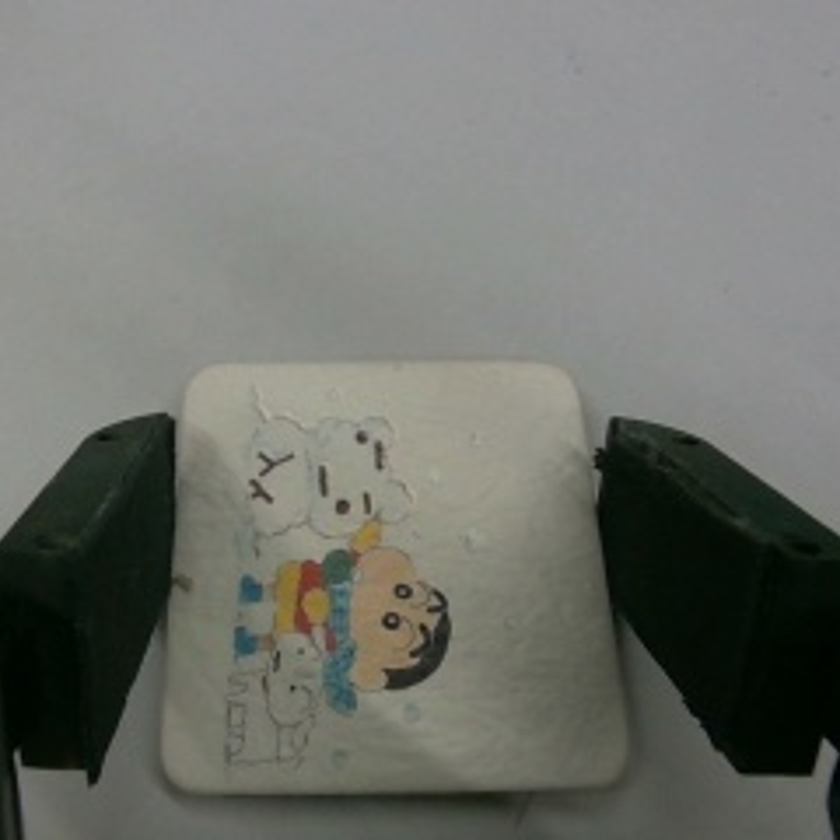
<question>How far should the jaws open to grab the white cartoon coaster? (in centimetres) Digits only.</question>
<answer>4.9</answer>
